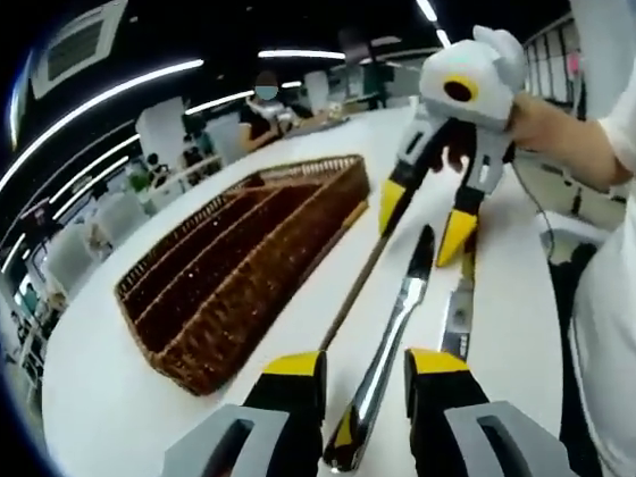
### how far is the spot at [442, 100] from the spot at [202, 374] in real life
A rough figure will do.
10 in

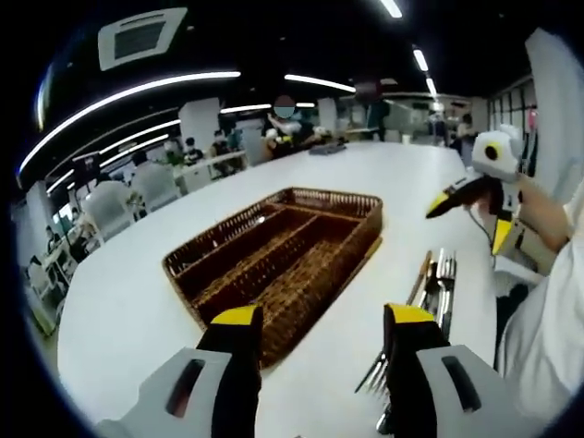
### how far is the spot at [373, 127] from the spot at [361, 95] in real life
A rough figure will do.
15 in

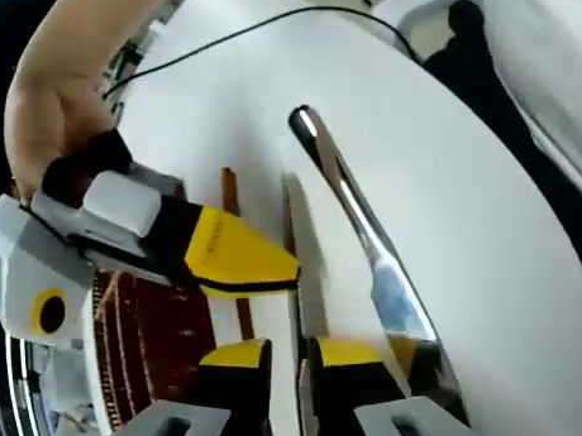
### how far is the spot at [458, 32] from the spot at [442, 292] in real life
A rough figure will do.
12 in

